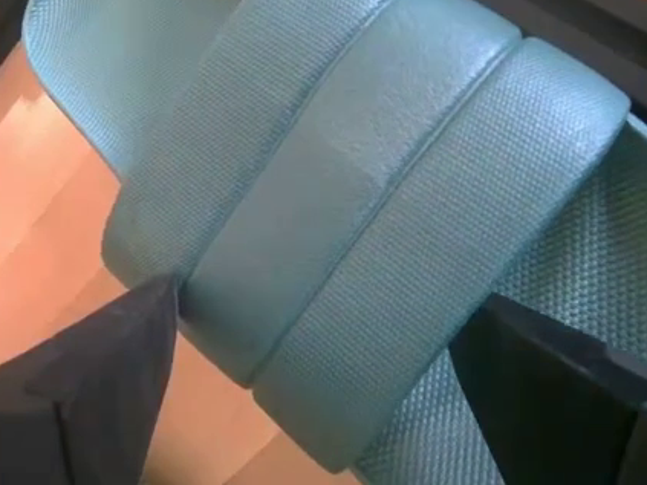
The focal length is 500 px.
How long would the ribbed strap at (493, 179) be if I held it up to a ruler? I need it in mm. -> I make the ribbed strap at (493, 179) about 89 millimetres.
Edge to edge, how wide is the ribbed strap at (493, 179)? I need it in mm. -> I'd say 23 millimetres.
